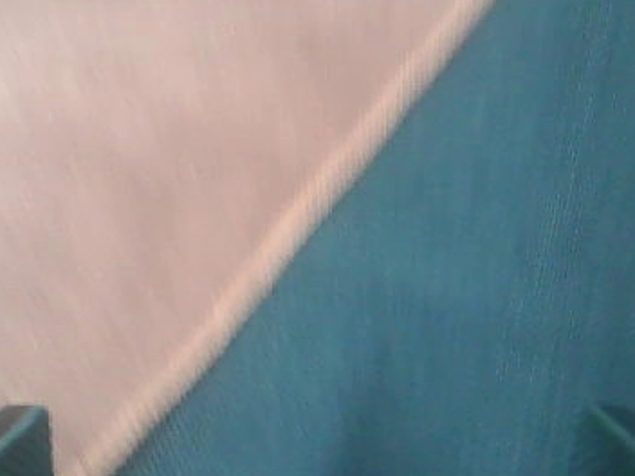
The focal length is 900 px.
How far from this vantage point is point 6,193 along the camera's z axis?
0.220 metres

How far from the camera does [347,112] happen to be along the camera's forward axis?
0.746ft

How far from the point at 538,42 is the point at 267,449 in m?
0.124

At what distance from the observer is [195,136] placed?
0.739 feet

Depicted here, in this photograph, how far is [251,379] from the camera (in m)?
0.206

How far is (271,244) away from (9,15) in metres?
0.094

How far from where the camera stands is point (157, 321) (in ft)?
0.688

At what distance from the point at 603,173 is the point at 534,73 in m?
0.032

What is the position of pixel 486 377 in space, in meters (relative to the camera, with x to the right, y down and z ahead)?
(0.038, 0.032, 0.206)

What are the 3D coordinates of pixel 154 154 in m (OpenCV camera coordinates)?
(-0.041, -0.021, 0.224)

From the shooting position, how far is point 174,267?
0.702ft

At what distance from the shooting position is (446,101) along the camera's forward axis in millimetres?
230

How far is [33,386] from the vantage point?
0.670 ft

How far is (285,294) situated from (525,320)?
0.185 ft

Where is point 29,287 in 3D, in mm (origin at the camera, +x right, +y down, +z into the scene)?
(-68, 12, 212)

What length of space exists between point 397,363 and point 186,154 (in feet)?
0.239

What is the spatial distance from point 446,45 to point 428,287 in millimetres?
66

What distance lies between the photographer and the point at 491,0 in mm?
240
